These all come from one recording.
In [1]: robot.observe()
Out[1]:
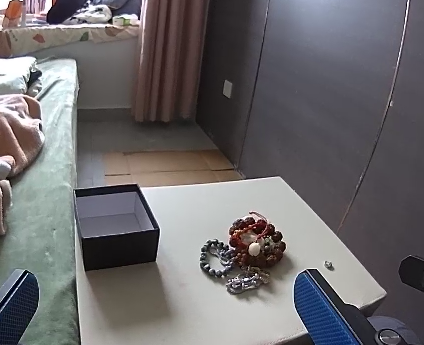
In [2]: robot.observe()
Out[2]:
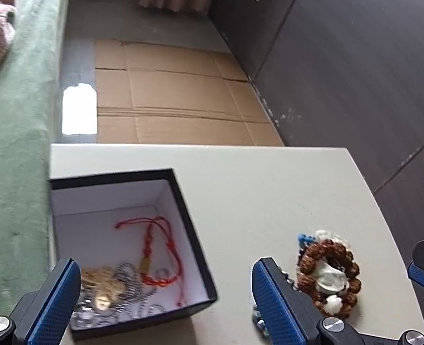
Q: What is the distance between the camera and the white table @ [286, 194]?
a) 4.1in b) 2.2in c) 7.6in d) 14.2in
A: d)
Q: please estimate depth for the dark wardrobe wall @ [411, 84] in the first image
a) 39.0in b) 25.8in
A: b)
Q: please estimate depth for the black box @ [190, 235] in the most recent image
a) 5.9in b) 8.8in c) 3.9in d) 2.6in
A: b)
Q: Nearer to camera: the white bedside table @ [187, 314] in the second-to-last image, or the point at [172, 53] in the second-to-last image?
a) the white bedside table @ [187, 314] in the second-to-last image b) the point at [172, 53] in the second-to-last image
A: a)
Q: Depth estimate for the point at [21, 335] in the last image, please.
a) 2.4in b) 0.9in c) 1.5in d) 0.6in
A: a)
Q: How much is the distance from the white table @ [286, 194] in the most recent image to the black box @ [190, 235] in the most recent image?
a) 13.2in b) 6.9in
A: b)
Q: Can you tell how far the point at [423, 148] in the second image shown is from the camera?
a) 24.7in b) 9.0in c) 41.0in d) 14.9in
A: a)
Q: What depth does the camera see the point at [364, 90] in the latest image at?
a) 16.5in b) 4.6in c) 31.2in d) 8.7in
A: c)
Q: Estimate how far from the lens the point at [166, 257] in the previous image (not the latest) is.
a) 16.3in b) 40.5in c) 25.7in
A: a)
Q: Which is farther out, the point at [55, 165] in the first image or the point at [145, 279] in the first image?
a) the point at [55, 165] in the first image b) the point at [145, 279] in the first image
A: a)
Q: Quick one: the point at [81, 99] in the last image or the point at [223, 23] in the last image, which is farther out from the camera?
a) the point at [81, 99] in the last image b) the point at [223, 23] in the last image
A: b)
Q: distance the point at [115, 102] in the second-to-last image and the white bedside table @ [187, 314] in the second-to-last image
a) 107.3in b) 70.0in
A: b)
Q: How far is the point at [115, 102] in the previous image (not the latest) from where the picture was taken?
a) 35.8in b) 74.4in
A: b)
